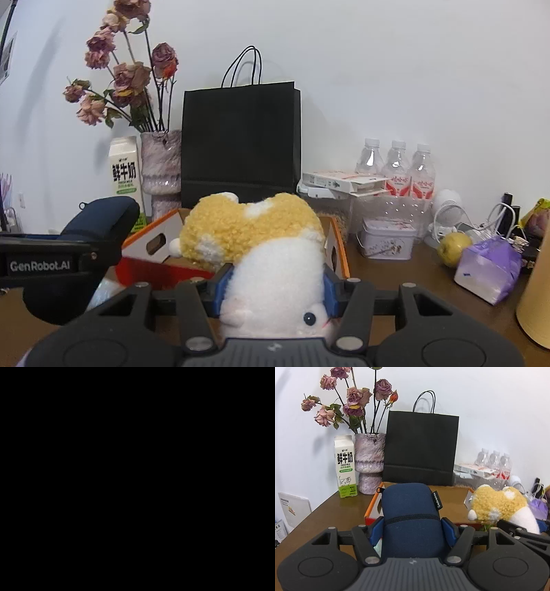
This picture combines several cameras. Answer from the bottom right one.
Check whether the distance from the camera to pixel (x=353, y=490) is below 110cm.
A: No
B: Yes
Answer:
B: Yes
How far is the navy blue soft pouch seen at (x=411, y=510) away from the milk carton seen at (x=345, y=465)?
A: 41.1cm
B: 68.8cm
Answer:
A: 41.1cm
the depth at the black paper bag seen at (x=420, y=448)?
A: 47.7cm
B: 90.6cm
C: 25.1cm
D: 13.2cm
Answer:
A: 47.7cm
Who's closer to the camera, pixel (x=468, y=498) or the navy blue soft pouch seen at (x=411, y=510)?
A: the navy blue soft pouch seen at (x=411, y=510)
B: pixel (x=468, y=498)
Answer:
A: the navy blue soft pouch seen at (x=411, y=510)
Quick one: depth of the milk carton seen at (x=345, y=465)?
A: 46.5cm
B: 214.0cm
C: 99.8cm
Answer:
A: 46.5cm
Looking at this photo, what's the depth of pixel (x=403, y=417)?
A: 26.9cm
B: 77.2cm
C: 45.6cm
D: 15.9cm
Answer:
C: 45.6cm
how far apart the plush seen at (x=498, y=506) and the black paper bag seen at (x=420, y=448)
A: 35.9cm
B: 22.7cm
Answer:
A: 35.9cm
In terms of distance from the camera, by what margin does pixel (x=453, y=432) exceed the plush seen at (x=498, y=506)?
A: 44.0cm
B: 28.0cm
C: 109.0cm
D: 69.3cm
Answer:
B: 28.0cm
